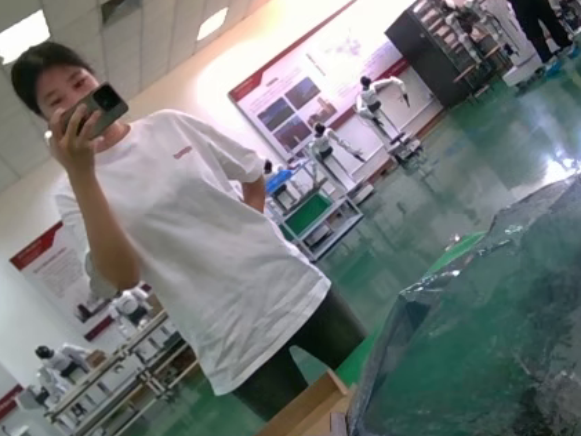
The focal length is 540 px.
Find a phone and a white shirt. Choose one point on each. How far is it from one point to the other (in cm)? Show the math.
Phone: at (104, 98), depth ≈ 112.7 cm
White shirt: at (239, 290), depth ≈ 128.7 cm
Offset in the image plane ≈ 49.1 cm
Depth offset = 128.7 - 112.7 = 16.0 cm
Distance = sqrt(offset in the image plane^2 + depth offset^2) = sqrt(49.1^2 + 16.0^2) = 51.6 cm
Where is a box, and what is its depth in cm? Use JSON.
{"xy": [304, 418], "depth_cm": 120.8}
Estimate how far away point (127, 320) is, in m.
7.482
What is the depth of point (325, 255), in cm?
726.5
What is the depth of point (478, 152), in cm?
585.4
